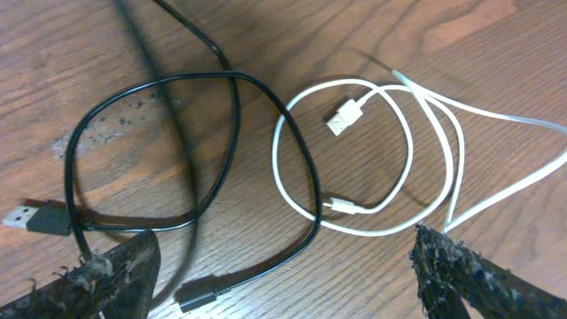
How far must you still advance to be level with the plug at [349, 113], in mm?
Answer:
126
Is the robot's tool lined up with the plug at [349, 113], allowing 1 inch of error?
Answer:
No.
